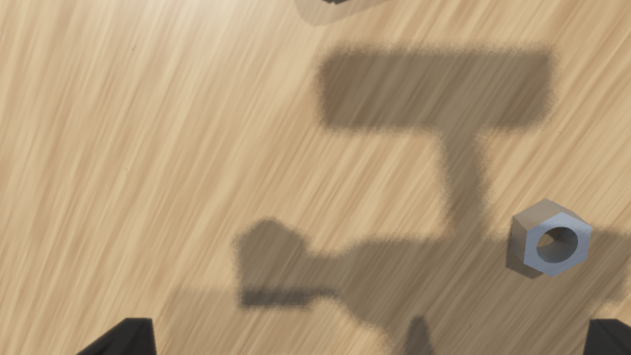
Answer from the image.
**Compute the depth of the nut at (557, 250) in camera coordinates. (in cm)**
approx. 20.8 cm

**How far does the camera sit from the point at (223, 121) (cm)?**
approx. 19.0 cm

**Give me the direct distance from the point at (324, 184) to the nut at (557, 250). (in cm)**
approx. 10.2 cm

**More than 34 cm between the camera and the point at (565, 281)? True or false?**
false

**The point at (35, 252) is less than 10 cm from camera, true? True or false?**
false

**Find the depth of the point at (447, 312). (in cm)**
approx. 22.5 cm

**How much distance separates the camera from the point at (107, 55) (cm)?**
approx. 17.9 cm

